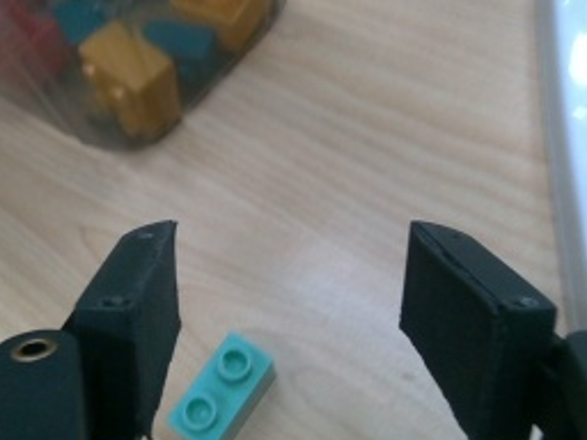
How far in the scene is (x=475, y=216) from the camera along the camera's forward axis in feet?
0.599

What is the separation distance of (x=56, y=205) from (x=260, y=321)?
97 millimetres

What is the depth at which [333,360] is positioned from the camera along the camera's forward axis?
160mm

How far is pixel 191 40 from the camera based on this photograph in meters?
0.185

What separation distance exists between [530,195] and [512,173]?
0.011 metres

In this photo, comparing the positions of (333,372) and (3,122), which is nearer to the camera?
(333,372)

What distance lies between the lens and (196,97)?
20.9 centimetres

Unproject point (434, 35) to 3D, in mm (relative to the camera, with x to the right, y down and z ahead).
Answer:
(62, -82, 227)

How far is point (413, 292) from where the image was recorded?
0.099 meters

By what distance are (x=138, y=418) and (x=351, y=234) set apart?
120mm

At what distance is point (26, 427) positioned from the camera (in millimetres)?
51

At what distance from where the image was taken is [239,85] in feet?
0.716

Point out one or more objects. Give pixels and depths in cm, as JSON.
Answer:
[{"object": "teal brick", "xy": [223, 395], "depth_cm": 13.7}]

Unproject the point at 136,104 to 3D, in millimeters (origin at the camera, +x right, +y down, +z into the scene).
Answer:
(-59, -43, 182)

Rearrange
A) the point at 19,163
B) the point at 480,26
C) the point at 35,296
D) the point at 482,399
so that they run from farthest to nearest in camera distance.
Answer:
the point at 480,26, the point at 19,163, the point at 35,296, the point at 482,399

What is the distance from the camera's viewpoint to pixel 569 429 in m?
0.069

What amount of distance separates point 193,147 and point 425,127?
9.3cm

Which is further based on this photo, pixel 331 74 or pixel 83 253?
pixel 331 74
